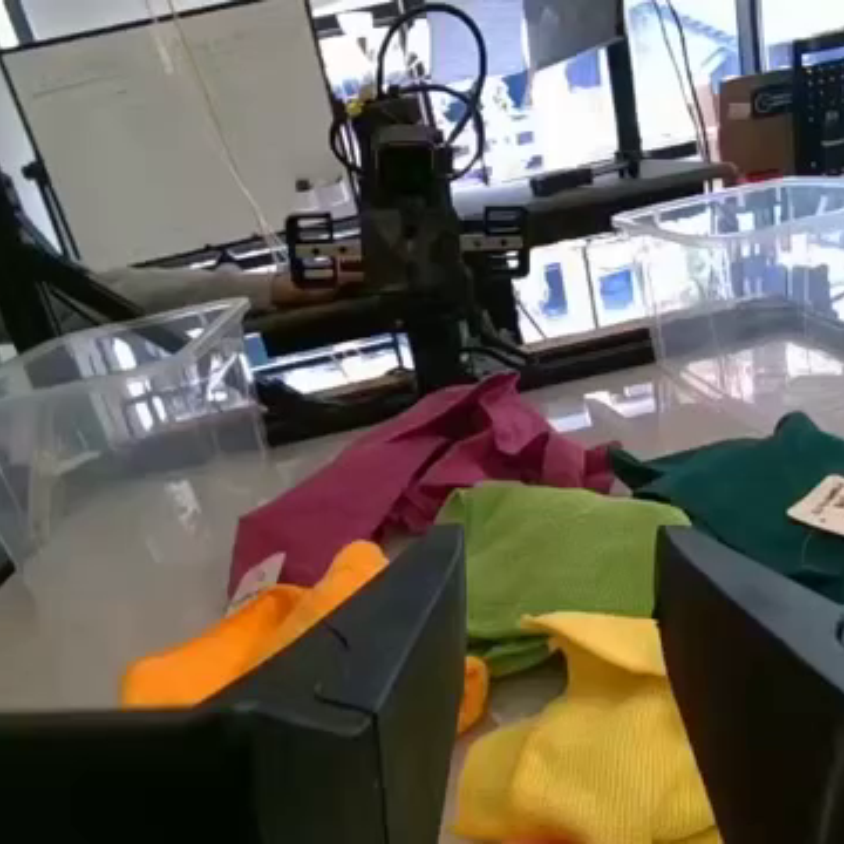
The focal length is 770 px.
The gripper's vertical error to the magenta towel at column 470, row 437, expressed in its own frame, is 5.7 inches down.
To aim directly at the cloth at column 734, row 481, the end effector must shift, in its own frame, down.
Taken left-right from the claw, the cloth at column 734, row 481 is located 4.4 inches right.
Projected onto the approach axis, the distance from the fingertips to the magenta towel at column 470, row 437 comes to 16.5 inches.
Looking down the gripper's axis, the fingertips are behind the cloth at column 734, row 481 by 10.4 inches.
